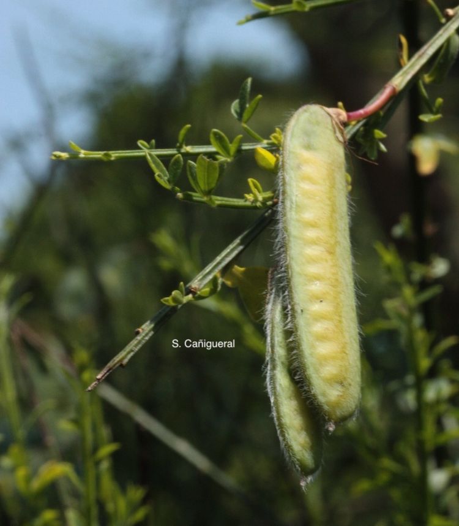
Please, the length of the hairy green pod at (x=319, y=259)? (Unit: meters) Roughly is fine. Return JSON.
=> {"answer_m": 0.04}
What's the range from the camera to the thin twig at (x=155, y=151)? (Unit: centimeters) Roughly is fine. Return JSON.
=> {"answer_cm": 17}
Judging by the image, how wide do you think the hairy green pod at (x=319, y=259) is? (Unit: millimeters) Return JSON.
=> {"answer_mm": 9}
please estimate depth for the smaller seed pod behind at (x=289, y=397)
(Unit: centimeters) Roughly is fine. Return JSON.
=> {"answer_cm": 16}
